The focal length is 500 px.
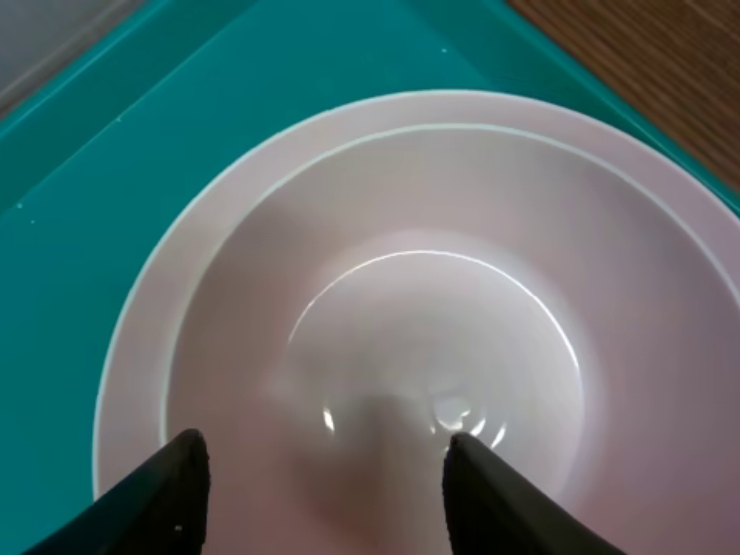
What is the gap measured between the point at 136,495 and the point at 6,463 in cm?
11.2

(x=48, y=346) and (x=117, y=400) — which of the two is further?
(x=48, y=346)

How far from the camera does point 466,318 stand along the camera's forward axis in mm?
151

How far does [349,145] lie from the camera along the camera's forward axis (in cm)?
14.8

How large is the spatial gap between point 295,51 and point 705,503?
18.2 cm

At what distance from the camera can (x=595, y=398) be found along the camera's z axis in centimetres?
14.8

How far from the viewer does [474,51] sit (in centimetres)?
16.9

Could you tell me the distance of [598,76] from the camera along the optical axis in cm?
17.6

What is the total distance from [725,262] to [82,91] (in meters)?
0.198

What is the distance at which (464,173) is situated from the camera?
0.495 feet

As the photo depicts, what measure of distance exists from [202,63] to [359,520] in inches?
6.18

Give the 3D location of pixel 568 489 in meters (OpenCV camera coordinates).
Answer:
(0.054, 0.059, 0.143)

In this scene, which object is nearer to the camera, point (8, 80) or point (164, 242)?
point (164, 242)

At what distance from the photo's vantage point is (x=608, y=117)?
6.15 inches

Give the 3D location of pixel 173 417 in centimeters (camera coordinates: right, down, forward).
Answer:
(-5.3, 3.8, 13.1)

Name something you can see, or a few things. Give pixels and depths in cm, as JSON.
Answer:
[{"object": "round pink plate", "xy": [131, 387], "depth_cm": 12.8}, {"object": "small pink bowl", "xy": [437, 370], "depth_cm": 14.8}]

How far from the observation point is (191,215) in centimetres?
13.6
